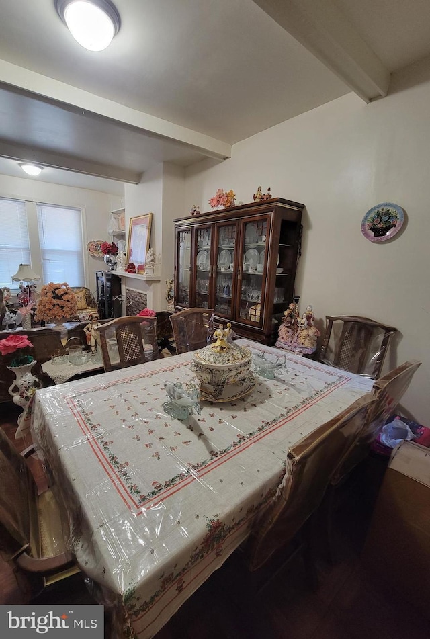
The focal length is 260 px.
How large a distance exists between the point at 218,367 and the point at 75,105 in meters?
2.42

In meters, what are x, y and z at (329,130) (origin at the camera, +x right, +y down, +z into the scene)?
(0.93, -1.53, 2.08)

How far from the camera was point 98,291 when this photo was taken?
516 centimetres

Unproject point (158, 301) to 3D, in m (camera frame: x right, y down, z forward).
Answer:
(-0.82, -0.26, 3.73)

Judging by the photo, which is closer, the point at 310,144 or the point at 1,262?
the point at 310,144

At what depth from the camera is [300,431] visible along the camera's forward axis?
0.99 m

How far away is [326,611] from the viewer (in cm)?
102

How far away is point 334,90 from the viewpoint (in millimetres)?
1938

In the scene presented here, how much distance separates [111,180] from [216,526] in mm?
4844

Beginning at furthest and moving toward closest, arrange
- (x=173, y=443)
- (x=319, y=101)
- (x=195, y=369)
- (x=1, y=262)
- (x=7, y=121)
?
(x=1, y=262) → (x=7, y=121) → (x=319, y=101) → (x=195, y=369) → (x=173, y=443)

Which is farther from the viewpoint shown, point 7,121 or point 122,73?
point 7,121

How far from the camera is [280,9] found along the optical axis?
3.86 feet

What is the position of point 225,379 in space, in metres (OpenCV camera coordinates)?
(0.05, 0.27, 1.14)

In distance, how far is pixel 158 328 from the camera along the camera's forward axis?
2.99 metres

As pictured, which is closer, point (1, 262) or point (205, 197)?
point (205, 197)

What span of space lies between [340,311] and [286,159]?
1492mm

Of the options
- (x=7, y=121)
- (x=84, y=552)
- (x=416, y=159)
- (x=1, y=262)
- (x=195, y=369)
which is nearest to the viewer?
(x=84, y=552)

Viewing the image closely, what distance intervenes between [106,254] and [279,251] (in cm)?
404

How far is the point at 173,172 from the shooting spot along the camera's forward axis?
3.49m

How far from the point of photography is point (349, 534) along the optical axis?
1.32m

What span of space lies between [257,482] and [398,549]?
0.84 m

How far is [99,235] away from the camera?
5461mm

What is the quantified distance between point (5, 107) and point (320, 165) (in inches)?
112
